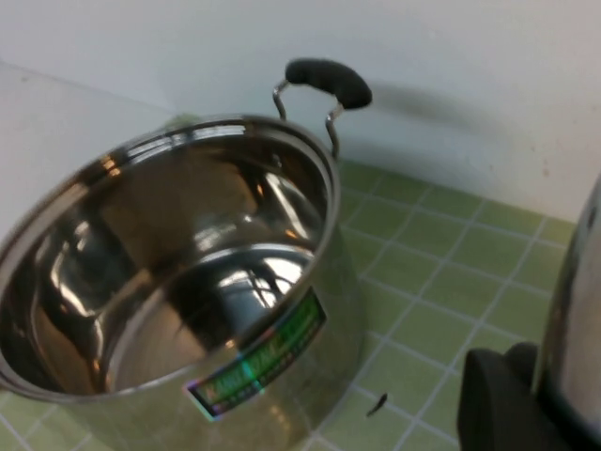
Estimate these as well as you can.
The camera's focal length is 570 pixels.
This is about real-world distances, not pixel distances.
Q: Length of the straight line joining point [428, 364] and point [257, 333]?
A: 0.149 m
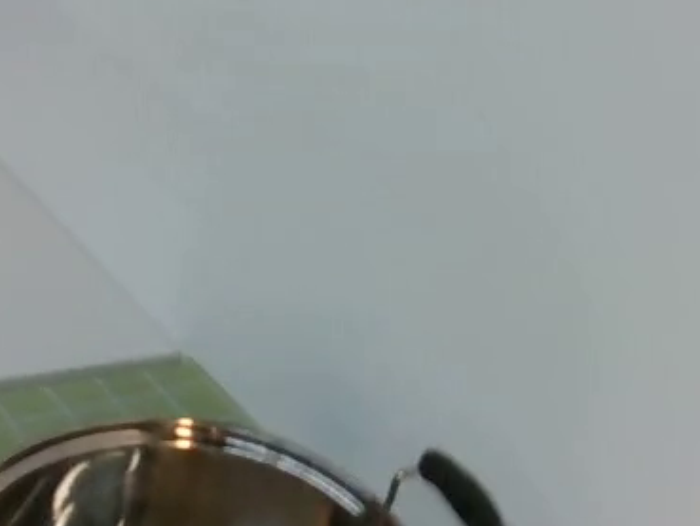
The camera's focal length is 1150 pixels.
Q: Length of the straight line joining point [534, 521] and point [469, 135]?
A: 0.217 m
